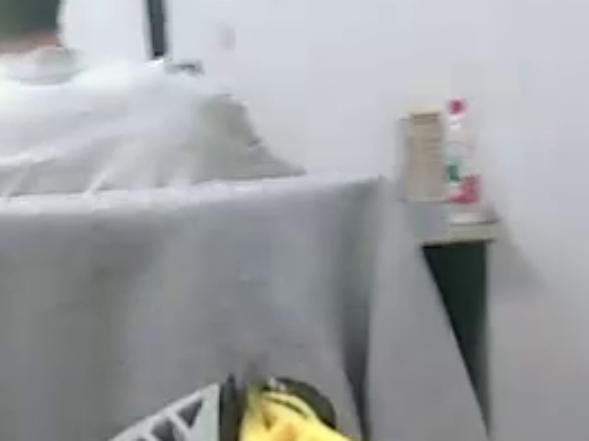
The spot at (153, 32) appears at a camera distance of 2.27 m.
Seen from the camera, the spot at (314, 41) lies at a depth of 2.26 m.
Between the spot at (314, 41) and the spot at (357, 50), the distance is 0.10 m.
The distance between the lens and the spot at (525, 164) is 2.24 m.
